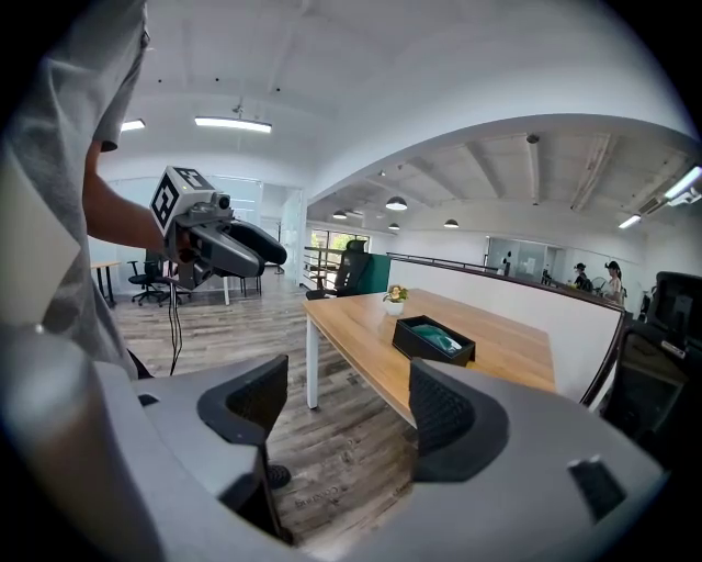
What's the straight distance from the surface at <252, 308> over to the surface at <374, 210>, in m?

5.27

Estimate depth: the surface at <239, 298>. Measure in m.

2.76

Distance of the surface at <374, 210> from the lens, in m?

5.95

How far off is the surface at <422, 249> from whoever took this picture, in m?

6.08

